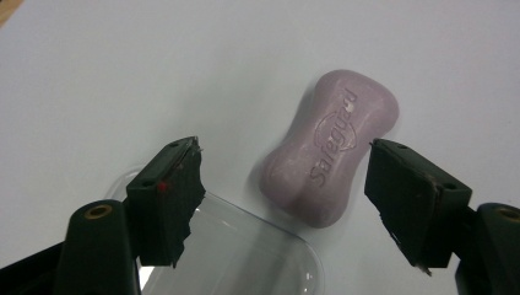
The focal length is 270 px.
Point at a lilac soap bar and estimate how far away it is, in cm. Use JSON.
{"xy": [331, 156], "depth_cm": 13.8}
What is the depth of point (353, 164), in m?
0.142
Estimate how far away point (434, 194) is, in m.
0.068
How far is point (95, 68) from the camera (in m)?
0.203
